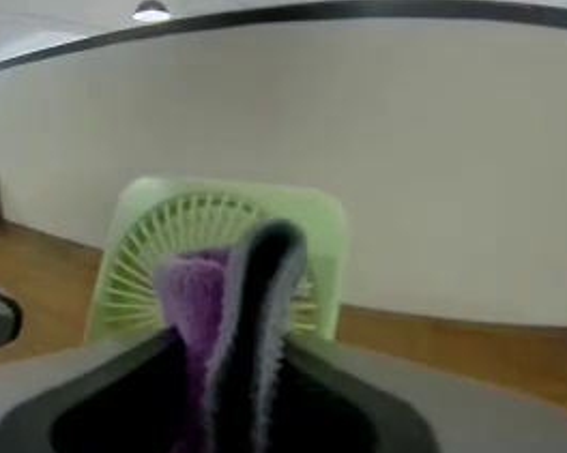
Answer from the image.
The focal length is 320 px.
the spot at pixel [484, 63] compared to the spot at pixel [172, 320], nearer: the spot at pixel [172, 320]
the spot at pixel [434, 202] depth from viewpoint: 25.9 cm
farther of the spot at pixel [228, 202] and the spot at pixel [205, 28]: the spot at pixel [205, 28]
